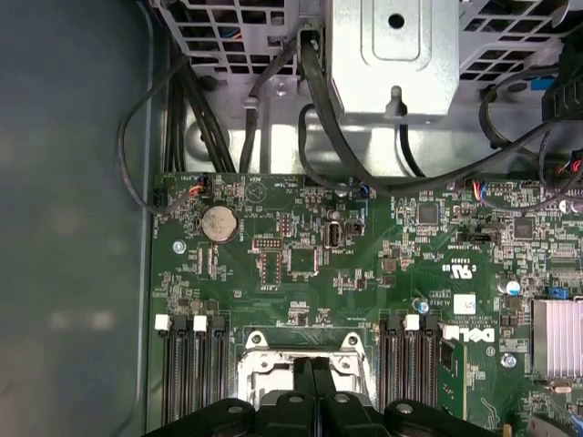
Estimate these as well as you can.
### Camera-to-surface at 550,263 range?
about 21.5 cm

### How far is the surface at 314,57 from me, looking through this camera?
about 14.8 cm

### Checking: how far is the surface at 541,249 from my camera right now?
about 21.5 cm

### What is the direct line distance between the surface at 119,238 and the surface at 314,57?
about 12.5 cm

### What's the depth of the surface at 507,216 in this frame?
about 21.5 cm

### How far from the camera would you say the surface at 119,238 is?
about 17.8 cm

